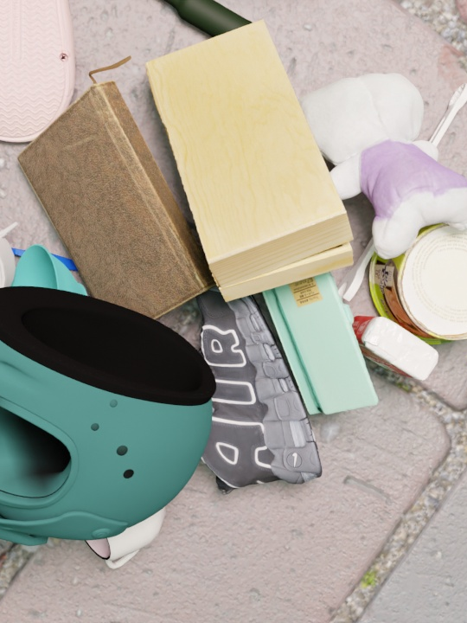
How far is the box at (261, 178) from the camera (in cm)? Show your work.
Endpoints: (213, 37), (294, 281)
True span ~ 23.9 cm
Span in pixels = sqrt((294 - 213)**2 + (281 - 37)**2) = 257 px
Focal length ~ 790 px
Depth = focal length * true span / span in pixels = 790 * 23.9 / 257 = 73.5 cm
